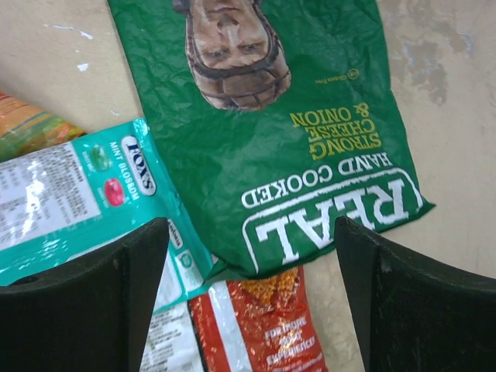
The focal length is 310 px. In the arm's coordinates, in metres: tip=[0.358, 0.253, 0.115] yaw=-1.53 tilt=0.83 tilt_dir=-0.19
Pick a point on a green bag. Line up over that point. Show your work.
Green bag: at (273, 114)
Where the gripper would land: (230, 205)
Gap right in the picture ~ 0.034 m
Gap up in the picture ~ 0.064 m
Picture right, in the arm's axes = (cos(yaw), sin(yaw)) = (cos(-1.53), sin(-1.53)) = (0.041, -0.999)
Picture up, in the arm's axes = (-sin(yaw), cos(yaw)) = (0.999, 0.041)
Move = gap right * picture right + gap up * picture up = 0.034 * (0.041, -0.999) + 0.064 * (0.999, 0.041) = (0.065, -0.031) m
New position = tip + move = (0.358, 0.253) + (0.065, -0.031) = (0.423, 0.222) m
Distance to move = sqrt(0.065**2 + (-0.031)**2) = 0.072 m
Lined up already (within 0.02 m)? 0.072 >= 0.02, so no
